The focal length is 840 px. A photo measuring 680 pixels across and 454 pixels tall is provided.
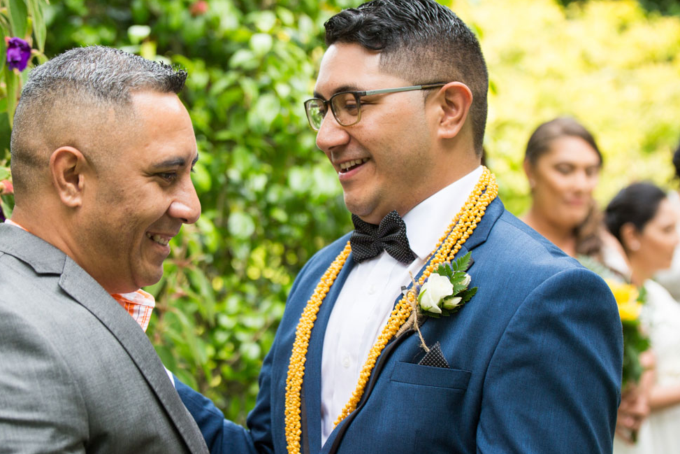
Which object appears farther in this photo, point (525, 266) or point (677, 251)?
point (677, 251)

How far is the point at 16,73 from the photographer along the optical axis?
2.27 m

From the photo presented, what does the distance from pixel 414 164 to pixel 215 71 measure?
1641 millimetres

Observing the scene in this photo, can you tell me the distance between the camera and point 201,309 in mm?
3084

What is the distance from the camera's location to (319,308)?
235 centimetres

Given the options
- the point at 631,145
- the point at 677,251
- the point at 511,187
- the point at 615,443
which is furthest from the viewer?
the point at 631,145

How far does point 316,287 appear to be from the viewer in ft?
7.93

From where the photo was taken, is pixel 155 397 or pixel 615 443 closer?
pixel 155 397

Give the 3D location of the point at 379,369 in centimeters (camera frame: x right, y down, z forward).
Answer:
(9, 34, 199)

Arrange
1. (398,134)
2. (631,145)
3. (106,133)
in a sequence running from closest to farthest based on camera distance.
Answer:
1. (106,133)
2. (398,134)
3. (631,145)

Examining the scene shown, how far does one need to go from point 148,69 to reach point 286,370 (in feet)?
3.09

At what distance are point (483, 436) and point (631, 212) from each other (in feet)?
10.7

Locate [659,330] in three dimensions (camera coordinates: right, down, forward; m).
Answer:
(1.63, 0.53, 4.35)

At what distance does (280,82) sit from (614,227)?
7.87 ft

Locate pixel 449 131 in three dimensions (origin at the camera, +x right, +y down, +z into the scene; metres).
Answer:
(0.28, -0.25, 2.20)

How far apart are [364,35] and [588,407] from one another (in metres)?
1.06

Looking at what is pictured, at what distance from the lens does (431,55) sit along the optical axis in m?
2.18

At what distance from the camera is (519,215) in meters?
6.02

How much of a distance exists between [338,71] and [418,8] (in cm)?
26

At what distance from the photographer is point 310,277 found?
2.53m

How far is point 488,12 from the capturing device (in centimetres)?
879

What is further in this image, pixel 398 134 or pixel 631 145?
pixel 631 145

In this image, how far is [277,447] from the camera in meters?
2.23
